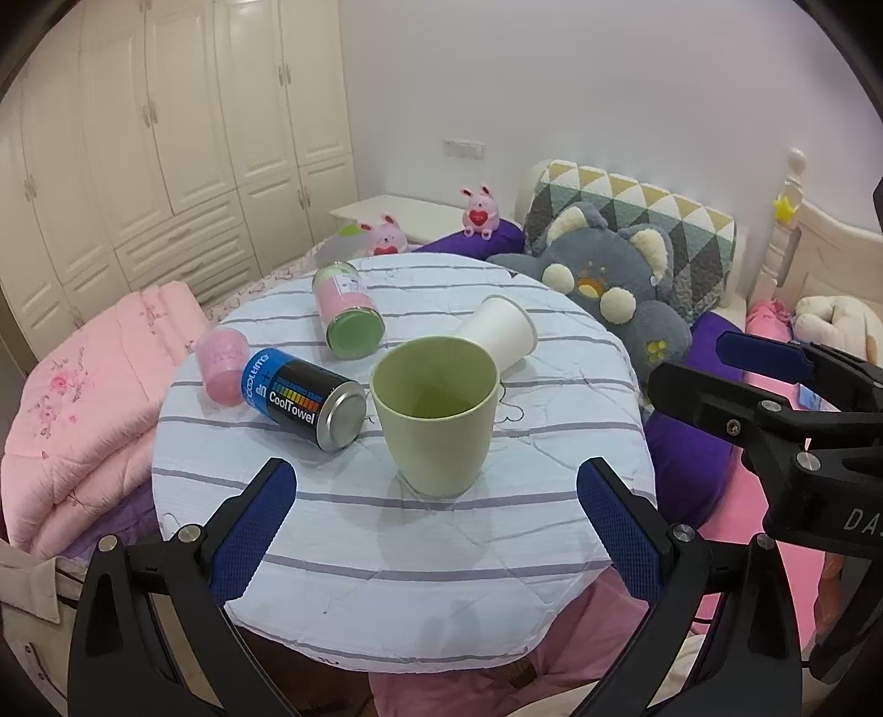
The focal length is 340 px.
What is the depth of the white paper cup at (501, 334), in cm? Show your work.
Real size ≈ 6.3 cm
Edge pixels: (475, 310), (525, 356)
Size in the image = √((525 − 475)² + (356 − 310)²) = 68 px
Distance = focal length × real size ÷ size in the image = 340 × 6.3 ÷ 68 = 31.5 cm
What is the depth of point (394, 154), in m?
1.621
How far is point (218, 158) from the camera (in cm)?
131.1
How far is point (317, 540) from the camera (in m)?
0.217
